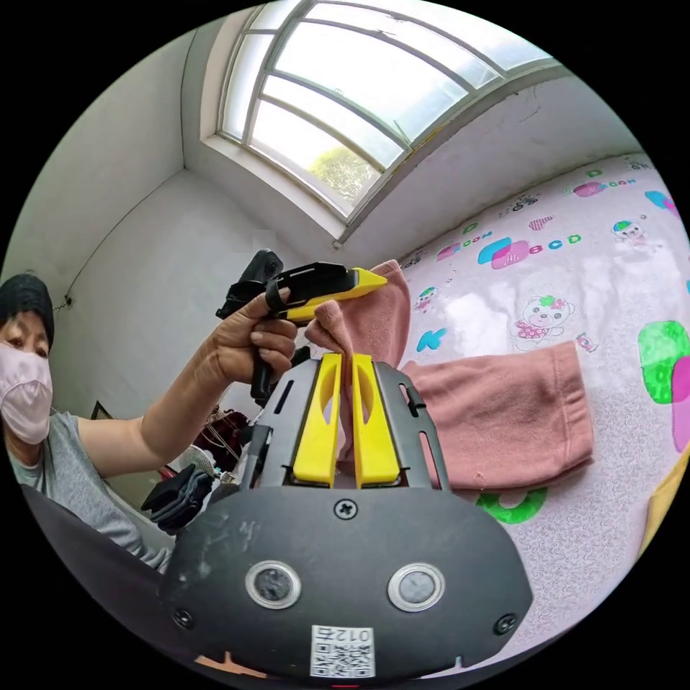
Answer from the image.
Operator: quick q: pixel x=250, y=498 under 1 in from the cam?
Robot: No
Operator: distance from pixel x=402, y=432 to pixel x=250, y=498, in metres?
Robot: The distance is about 0.057 m.
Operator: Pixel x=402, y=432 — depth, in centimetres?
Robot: The depth is 7.2 cm.
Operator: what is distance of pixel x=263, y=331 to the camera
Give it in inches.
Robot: Pixel x=263, y=331 sits about 6.9 in away.
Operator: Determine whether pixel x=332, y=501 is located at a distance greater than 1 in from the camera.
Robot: Yes
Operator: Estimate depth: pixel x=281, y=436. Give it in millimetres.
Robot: 68 mm.
